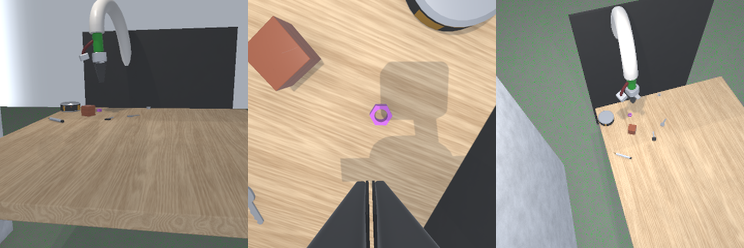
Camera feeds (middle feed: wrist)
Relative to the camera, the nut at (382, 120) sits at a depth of 21.2 cm.
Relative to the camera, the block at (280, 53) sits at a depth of 16.3 cm.
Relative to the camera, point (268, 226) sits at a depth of 25.6 cm.
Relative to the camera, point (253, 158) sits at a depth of 23.1 cm.
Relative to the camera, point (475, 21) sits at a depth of 16.3 cm.
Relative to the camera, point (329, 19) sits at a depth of 19.2 cm.
